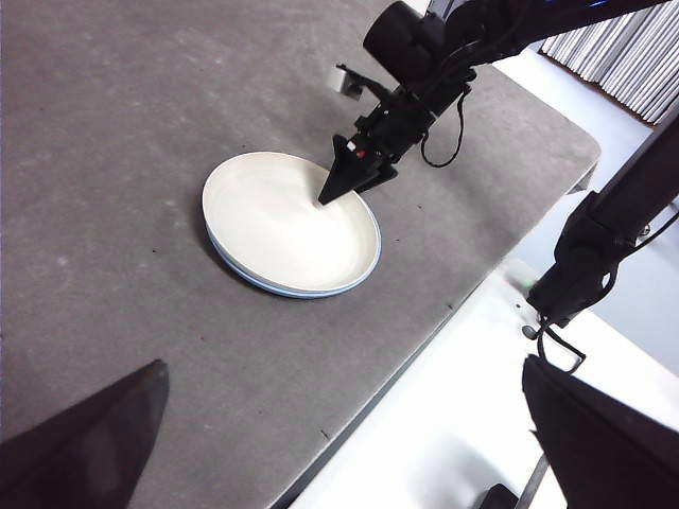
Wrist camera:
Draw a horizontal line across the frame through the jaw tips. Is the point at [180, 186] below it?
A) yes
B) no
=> B) no
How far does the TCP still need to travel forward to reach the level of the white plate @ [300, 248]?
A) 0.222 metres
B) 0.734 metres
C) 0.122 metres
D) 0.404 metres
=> D) 0.404 metres
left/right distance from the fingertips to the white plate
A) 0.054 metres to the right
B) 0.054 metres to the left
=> B) 0.054 metres to the left
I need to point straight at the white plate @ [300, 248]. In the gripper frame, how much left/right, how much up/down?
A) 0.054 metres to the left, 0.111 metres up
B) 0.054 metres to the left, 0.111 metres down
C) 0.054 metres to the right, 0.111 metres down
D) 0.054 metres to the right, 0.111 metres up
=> B) 0.054 metres to the left, 0.111 metres down
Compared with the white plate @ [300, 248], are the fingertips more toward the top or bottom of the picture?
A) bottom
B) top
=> A) bottom
